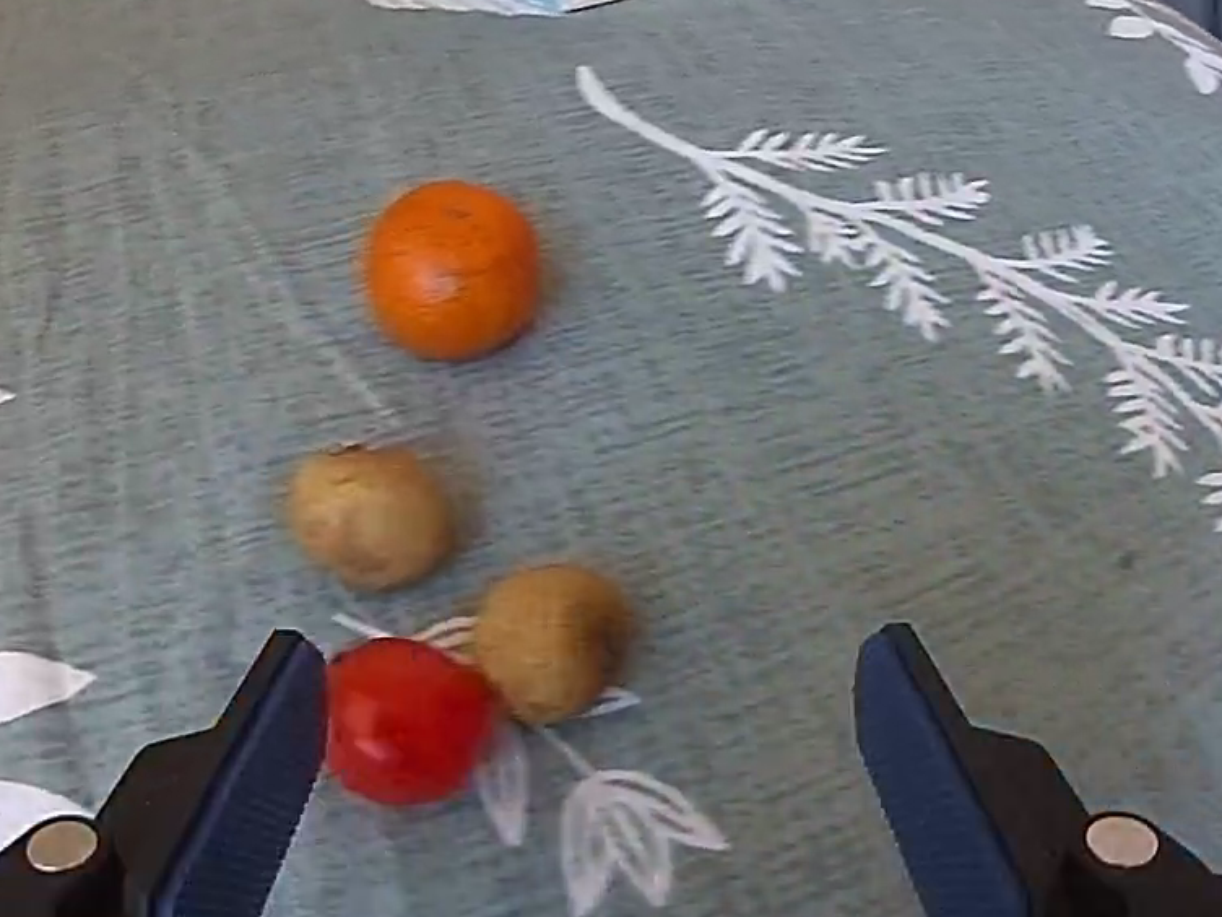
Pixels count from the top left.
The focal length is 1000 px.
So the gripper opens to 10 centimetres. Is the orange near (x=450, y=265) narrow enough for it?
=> yes
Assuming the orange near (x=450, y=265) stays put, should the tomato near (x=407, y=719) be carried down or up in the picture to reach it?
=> up
